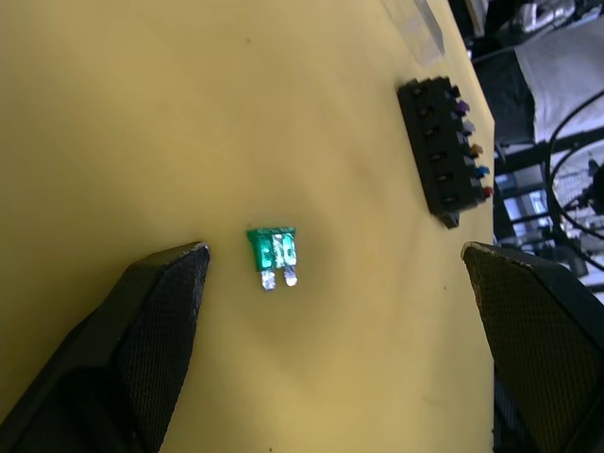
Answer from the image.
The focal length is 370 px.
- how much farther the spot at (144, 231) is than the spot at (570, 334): 2.7 cm
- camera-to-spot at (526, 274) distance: 7.4 cm
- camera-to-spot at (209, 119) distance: 11.2 cm
